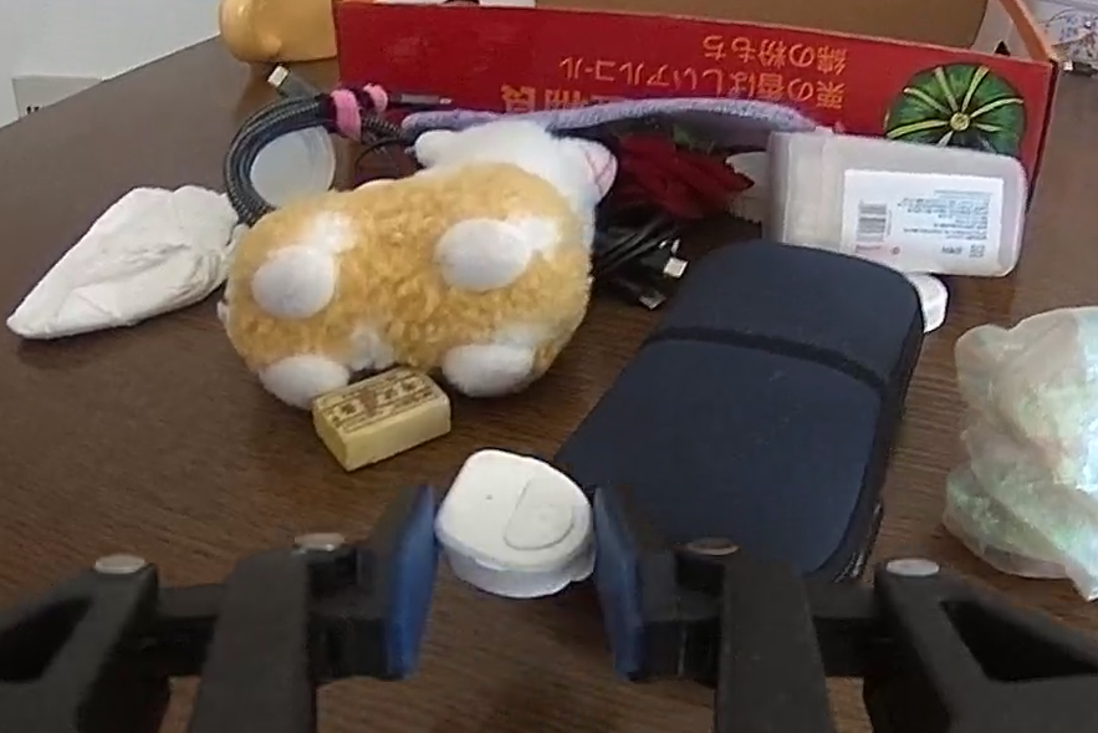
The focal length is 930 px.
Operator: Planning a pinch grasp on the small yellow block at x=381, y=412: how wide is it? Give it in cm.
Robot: 2.3 centimeters
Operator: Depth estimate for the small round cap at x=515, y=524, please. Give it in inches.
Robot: 5.0 inches
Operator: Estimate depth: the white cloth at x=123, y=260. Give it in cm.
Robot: 31.2 centimeters
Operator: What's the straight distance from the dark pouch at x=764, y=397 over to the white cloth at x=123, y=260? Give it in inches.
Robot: 8.9 inches
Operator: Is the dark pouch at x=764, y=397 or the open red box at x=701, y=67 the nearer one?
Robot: The dark pouch
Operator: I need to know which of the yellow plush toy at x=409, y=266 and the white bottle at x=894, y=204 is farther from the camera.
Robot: The white bottle
